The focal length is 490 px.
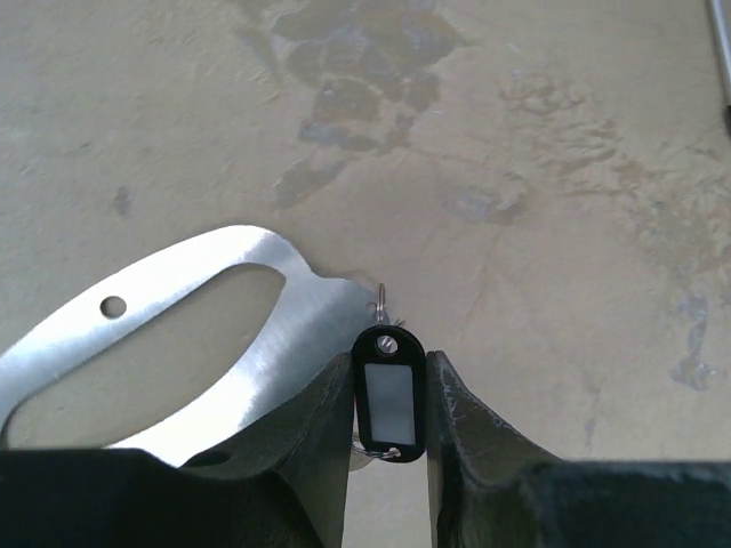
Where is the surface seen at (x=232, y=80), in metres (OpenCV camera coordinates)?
(-0.050, -0.073, 0.193)

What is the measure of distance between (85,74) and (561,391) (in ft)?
0.783

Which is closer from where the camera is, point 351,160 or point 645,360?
point 351,160

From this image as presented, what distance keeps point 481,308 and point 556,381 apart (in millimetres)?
58

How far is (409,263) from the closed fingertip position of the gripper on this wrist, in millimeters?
73

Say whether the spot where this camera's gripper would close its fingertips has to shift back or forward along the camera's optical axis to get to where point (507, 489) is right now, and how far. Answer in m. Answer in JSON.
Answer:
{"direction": "back", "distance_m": 0.108}

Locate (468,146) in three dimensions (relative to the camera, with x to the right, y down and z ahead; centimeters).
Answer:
(4.8, -5.9, 22.4)

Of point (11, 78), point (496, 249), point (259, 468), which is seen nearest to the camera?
point (259, 468)

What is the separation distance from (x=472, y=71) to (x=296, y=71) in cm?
8.2

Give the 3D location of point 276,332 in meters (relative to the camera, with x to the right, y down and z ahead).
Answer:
(-0.032, 0.022, 0.185)

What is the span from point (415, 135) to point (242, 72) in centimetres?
7.4

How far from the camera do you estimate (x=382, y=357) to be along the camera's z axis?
138mm

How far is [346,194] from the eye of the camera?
20.5cm

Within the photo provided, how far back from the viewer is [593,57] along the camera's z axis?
9.79 inches

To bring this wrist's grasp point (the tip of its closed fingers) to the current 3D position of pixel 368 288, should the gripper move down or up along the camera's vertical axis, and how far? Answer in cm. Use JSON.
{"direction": "up", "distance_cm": 2.0}

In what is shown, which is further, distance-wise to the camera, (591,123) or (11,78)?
(591,123)

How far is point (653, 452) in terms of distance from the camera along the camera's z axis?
0.256 meters

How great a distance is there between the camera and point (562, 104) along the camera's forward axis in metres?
0.241

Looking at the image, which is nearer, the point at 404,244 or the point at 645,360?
the point at 404,244

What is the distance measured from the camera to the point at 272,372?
0.182 metres

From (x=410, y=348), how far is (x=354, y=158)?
3.94 inches

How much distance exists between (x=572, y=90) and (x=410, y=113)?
9.5 centimetres

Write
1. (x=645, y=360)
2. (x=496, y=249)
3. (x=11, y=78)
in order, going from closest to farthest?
(x=11, y=78) → (x=496, y=249) → (x=645, y=360)

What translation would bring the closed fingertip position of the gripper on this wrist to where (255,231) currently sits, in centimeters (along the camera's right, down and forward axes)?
(-5.0, -4.3, 4.6)

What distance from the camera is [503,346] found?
22.7 centimetres

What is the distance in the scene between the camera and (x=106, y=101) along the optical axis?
180mm

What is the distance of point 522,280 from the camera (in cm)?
23.1
